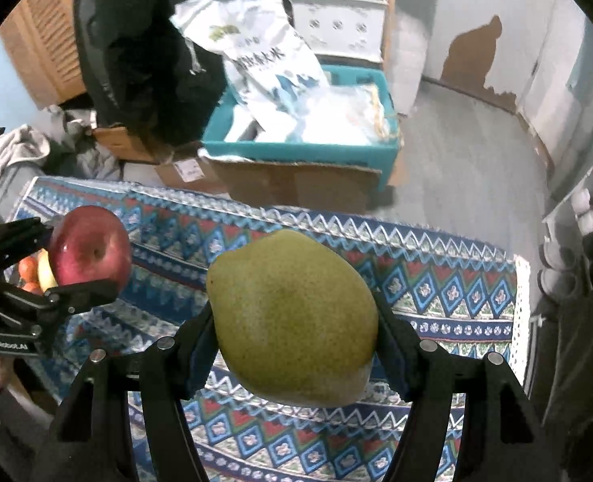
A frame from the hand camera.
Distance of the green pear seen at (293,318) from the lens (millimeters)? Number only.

69

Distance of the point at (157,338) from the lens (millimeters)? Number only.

249

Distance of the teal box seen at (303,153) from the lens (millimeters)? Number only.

391

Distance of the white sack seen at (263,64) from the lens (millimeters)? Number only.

372

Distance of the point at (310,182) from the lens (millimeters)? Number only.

461

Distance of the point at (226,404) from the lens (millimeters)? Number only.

219

